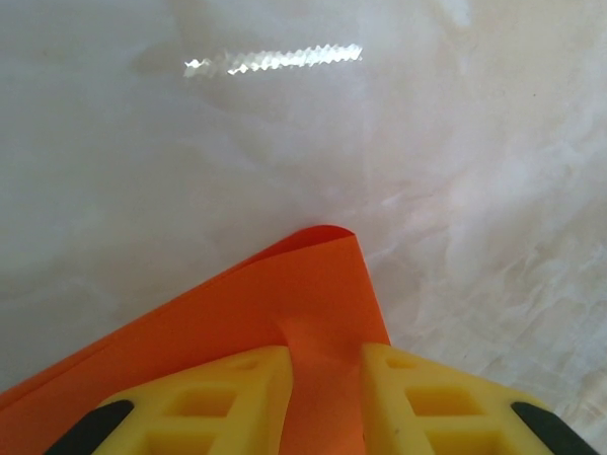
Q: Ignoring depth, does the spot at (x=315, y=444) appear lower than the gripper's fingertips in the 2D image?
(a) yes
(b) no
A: (a) yes
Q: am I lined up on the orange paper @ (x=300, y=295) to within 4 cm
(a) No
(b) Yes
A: (b) Yes
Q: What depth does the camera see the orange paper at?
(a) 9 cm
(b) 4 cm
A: (a) 9 cm
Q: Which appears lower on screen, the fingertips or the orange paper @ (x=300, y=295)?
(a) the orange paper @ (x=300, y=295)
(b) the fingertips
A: (b) the fingertips
